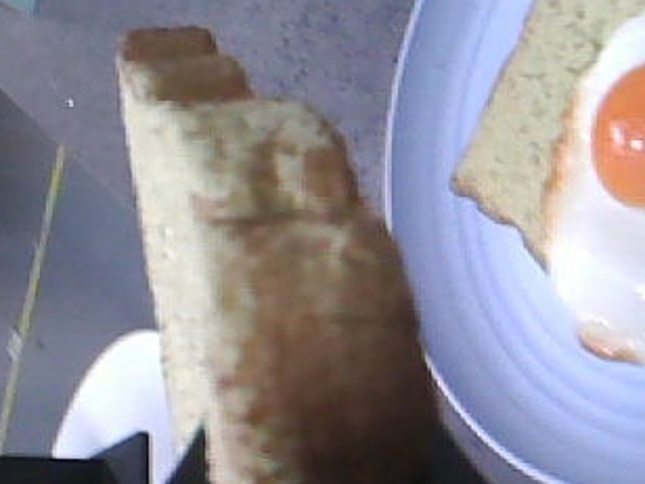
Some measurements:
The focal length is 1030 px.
### Between the point at x=105, y=181 and the point at x=518, y=348, which is nearer the lens?
the point at x=518, y=348

### is the point at x=248, y=277 further away than 20 cm from cam
Reply YES or NO.
NO

### Estimate the camera's range to the point at x=562, y=80. [centimeters]
about 32.6 cm

### How far back from the lens is the point at x=285, y=342? [centimeters]
about 7.7 cm

### From the camera's point of view, which is nearer: the point at x=3, y=28 or the point at x=503, y=214?
the point at x=503, y=214

